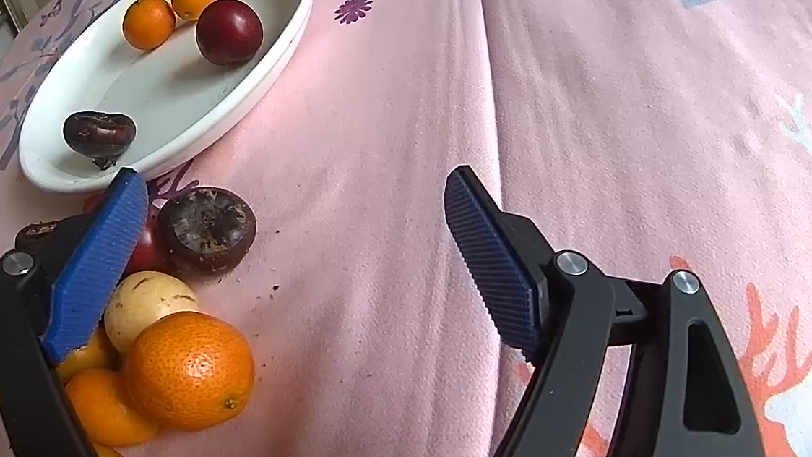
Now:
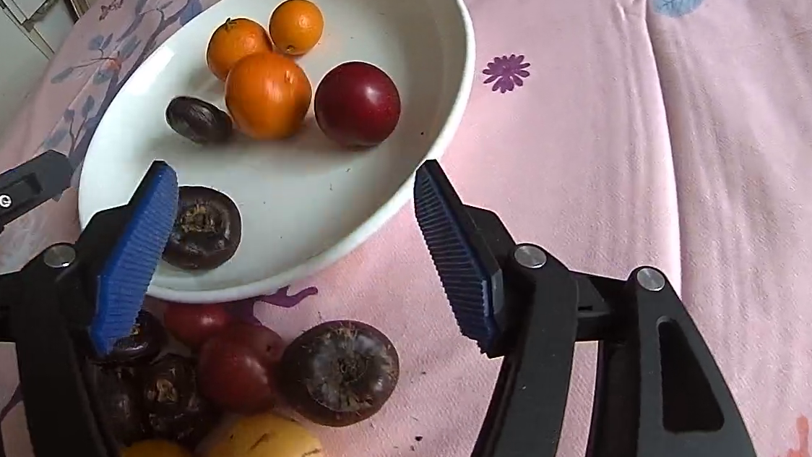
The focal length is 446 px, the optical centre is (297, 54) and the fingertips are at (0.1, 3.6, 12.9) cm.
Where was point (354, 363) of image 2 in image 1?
[214, 214]
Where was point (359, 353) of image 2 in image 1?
[218, 208]
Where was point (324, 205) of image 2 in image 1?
[203, 112]
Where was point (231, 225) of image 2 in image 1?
[127, 133]
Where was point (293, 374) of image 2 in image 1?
[165, 223]
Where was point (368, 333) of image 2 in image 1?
[227, 196]
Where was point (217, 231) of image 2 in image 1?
[116, 137]
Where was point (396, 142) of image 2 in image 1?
[258, 57]
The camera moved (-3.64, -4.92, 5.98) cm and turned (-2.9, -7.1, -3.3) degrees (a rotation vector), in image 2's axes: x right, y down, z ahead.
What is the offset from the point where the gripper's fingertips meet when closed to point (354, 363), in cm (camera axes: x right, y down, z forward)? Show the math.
Same point in image 1: (214, 214)
Lens distortion: too large to triangulate
Estimated depth: about 12.6 cm
Right of the camera: about 1.9 cm
Down from the camera: about 10.6 cm
Offset = (right, down, depth) - fingertips = (1.9, 10.6, 12.6) - (0.1, 3.6, 12.9) = (1.8, 7.0, -0.3) cm
Between the fingers? no
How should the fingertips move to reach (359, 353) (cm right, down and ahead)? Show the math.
Same point in image 1: (218, 208)
Lens distortion: too large to triangulate
Estimated depth: about 12.9 cm
Right of the camera: about 2.1 cm
Down from the camera: about 10.4 cm
Offset = (right, down, depth) - fingertips = (2.1, 10.4, 12.9) - (0.1, 3.6, 12.9) = (2.0, 6.8, 0.0) cm
Between the fingers? no
